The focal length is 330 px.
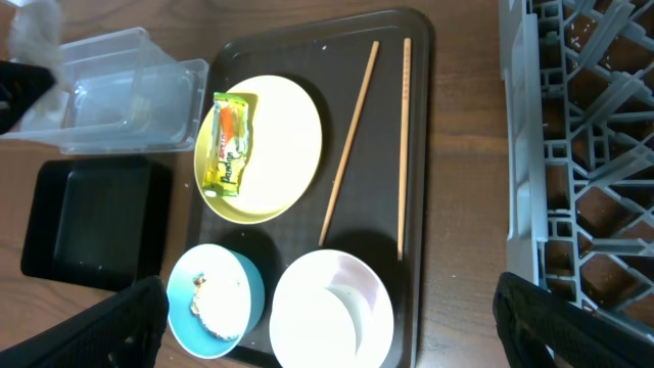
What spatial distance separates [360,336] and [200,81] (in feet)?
1.323

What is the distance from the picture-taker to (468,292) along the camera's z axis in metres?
0.305

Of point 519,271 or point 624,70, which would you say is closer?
point 519,271

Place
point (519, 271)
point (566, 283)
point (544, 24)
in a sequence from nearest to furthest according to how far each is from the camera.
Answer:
point (519, 271)
point (566, 283)
point (544, 24)

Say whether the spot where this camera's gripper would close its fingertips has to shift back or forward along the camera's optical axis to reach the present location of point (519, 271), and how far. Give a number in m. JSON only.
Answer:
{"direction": "forward", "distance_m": 0.148}

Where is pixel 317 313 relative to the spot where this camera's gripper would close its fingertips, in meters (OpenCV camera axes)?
(-0.005, 0.072, 0.176)

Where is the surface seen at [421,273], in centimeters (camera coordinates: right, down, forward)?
(9.6, 8.9, 32.5)

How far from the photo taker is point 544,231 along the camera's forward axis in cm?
20.6

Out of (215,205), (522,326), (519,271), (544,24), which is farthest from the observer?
(215,205)

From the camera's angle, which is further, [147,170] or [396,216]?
[147,170]

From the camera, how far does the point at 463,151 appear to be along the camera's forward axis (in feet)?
1.077

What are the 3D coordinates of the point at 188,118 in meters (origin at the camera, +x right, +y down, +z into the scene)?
(-0.195, -0.093, 0.478)

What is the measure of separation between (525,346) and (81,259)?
62.9cm

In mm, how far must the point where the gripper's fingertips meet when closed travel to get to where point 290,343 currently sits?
221

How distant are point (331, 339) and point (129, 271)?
359 mm

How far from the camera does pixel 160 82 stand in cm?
43.5

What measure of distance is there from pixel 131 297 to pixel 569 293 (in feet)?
1.031

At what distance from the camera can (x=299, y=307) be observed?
0.913 feet

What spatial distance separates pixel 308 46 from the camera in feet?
1.378

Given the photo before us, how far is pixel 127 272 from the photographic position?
47.8cm

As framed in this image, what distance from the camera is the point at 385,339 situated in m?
0.284

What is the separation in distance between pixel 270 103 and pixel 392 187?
0.194 meters

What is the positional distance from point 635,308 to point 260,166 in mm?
379

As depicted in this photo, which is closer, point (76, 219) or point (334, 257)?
point (334, 257)

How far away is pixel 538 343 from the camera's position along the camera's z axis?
81 millimetres

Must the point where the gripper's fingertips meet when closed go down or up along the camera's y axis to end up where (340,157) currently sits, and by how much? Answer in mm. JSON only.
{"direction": "up", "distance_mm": 63}

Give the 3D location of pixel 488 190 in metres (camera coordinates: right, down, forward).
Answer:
(0.157, 0.008, 0.313)
